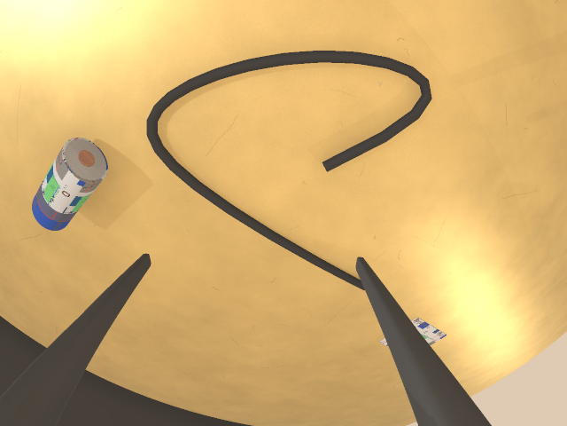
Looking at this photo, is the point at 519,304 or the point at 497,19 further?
the point at 519,304

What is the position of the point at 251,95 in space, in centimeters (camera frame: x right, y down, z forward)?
(-1.7, -6.0, 13.4)

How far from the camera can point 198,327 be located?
24.7cm

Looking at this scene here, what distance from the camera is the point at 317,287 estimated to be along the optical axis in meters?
0.215

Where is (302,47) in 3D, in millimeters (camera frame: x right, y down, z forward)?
(9, -82, 120)

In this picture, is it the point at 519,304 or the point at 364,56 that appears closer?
the point at 364,56

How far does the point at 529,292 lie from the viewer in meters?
0.256

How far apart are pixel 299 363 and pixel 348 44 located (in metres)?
0.316

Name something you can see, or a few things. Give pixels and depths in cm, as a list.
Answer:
- battery [69, 183]: 12.1 cm

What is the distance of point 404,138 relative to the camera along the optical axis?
147 mm

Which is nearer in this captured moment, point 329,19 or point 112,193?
point 329,19

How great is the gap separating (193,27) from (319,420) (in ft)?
2.159

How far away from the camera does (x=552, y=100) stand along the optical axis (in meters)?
0.125

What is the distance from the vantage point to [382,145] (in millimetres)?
150

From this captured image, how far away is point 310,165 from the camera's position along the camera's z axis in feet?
0.515

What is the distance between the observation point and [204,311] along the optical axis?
23.3cm

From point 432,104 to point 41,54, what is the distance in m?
0.241

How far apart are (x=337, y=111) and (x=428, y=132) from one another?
0.192ft
